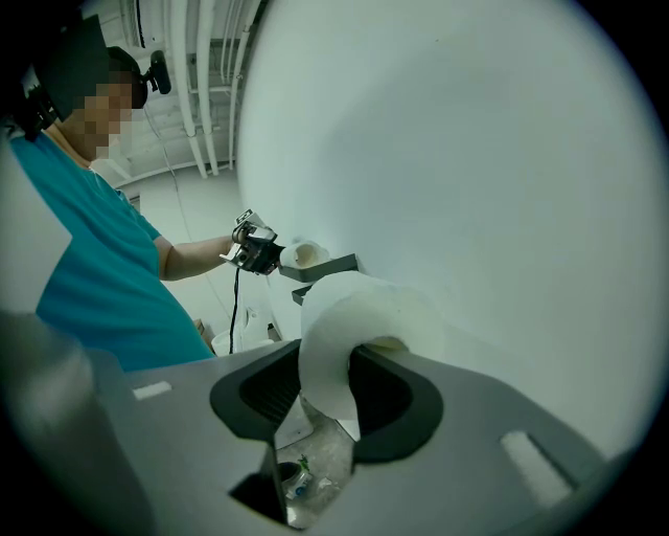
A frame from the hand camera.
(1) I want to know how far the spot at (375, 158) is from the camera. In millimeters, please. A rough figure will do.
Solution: 170 millimetres
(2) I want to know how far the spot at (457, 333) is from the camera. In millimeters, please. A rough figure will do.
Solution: 141 millimetres
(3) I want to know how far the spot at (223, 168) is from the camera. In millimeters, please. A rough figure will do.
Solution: 1754 millimetres
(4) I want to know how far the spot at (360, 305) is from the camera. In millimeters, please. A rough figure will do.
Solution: 90 millimetres
